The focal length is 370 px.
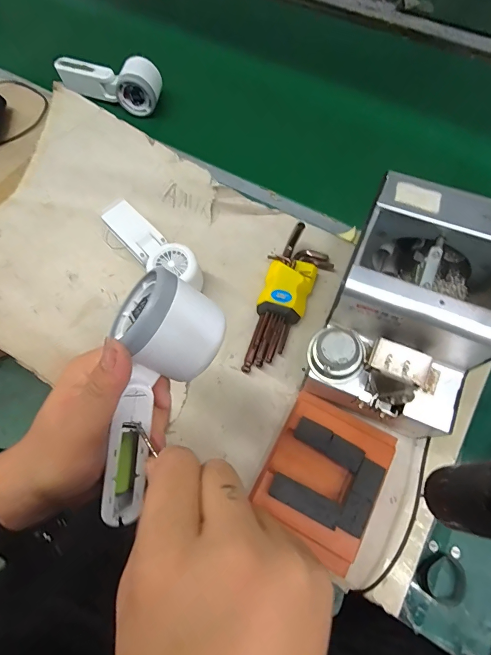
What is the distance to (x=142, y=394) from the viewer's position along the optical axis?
221 mm

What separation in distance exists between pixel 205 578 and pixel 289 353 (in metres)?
0.295

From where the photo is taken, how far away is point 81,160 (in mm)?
505

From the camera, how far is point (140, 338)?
200mm

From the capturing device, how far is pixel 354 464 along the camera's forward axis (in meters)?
0.321

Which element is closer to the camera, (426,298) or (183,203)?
(426,298)

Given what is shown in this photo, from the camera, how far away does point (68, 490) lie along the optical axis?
0.231m

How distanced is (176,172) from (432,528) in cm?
49.1

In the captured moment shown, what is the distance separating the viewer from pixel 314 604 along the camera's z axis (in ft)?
0.463

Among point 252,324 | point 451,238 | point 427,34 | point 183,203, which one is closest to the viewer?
point 451,238

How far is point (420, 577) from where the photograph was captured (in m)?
0.326

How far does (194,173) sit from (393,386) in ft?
1.177

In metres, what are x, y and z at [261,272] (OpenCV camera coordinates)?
(0.020, -0.068, 0.449)

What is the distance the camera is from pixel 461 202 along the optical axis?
0.968ft

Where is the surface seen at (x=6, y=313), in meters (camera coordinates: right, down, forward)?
(-0.289, -0.017, 0.442)

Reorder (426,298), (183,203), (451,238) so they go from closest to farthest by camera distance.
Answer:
(426,298) < (451,238) < (183,203)

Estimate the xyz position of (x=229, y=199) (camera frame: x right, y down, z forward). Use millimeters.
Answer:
(-21, -165, 473)

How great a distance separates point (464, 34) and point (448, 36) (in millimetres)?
27

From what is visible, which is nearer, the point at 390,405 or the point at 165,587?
the point at 165,587

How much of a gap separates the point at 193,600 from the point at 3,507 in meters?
0.172

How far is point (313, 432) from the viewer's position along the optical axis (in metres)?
0.331

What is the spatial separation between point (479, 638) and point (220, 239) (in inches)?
18.61
